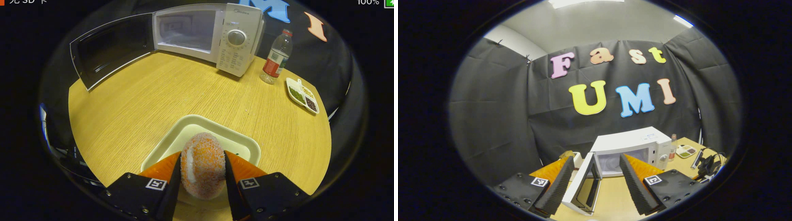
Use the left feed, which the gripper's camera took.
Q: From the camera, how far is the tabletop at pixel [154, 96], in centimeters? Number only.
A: 23.4
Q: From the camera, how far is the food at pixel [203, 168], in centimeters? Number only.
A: 9.6
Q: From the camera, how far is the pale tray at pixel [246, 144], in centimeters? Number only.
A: 16.4
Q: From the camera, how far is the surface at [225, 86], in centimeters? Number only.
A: 26.4
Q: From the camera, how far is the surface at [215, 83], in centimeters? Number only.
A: 26.9
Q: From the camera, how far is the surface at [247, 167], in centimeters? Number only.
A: 9.0
